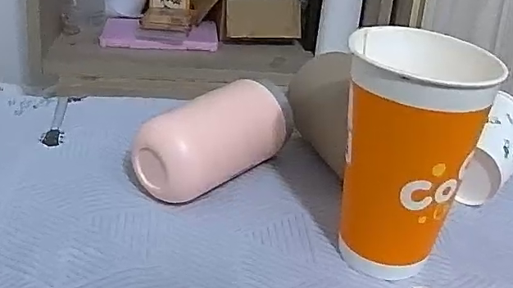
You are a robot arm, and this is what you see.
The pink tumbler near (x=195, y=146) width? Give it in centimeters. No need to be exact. 6
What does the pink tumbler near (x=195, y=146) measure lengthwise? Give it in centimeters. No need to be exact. 12
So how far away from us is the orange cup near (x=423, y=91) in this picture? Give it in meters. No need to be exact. 0.28
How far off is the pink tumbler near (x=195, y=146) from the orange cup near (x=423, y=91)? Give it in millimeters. 154
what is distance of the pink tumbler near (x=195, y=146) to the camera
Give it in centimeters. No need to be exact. 39
